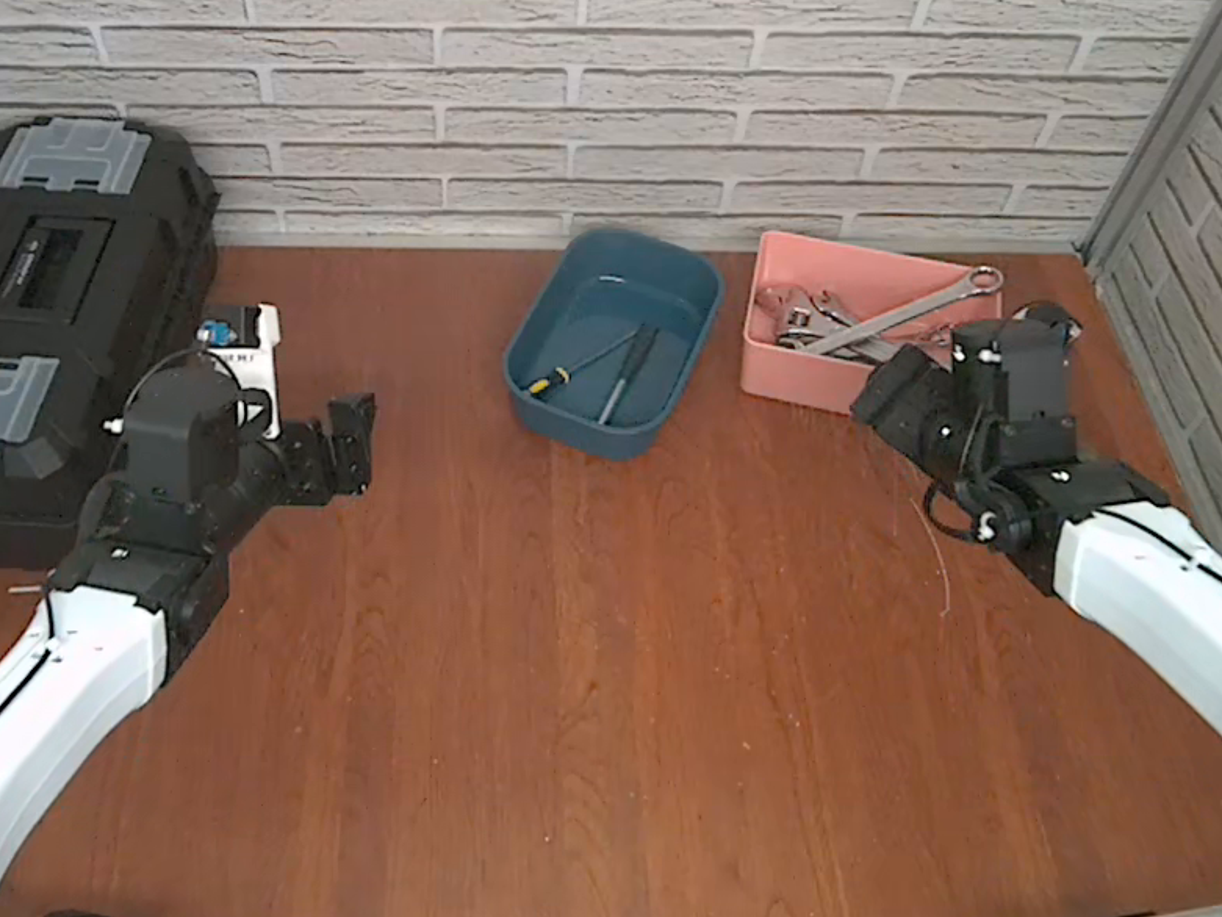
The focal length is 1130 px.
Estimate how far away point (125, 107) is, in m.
1.14
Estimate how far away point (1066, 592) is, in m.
0.61
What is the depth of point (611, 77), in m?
1.11
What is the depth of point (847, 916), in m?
0.81
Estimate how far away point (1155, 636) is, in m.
0.56
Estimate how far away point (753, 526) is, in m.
1.01
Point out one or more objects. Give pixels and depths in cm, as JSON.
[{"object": "black tool in teal bin", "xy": [629, 340], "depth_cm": 114.5}, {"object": "black yellow screwdriver", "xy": [556, 374], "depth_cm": 110.4}]
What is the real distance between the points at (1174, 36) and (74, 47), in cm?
104.2
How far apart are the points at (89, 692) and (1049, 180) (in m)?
1.08
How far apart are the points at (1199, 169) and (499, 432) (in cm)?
73.1
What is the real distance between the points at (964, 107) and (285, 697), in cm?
85.0
